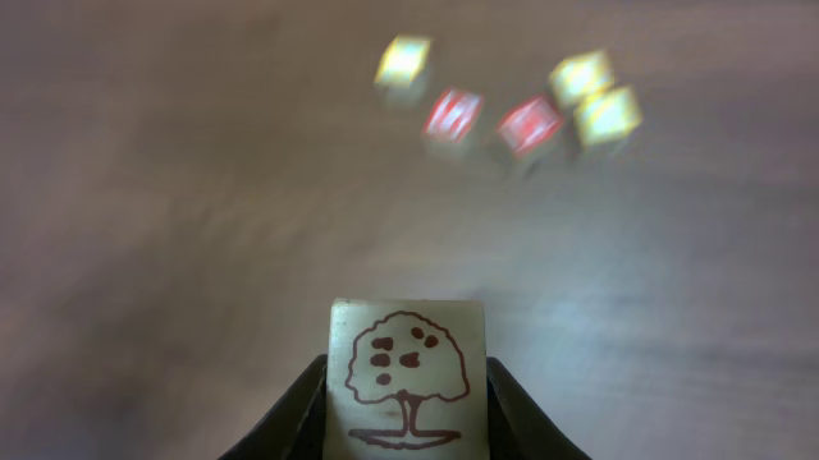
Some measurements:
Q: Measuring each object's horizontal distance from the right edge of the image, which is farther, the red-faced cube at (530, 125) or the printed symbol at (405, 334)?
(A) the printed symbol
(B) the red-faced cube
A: (A) the printed symbol
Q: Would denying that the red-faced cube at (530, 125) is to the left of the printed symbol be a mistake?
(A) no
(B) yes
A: (A) no
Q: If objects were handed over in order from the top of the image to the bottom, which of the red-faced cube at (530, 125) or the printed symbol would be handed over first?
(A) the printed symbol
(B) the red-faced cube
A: (B) the red-faced cube
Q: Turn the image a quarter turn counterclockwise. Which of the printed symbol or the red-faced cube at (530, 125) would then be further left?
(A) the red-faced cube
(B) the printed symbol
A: (A) the red-faced cube
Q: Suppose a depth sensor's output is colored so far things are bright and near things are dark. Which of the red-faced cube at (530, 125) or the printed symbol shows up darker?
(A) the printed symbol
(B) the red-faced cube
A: (A) the printed symbol
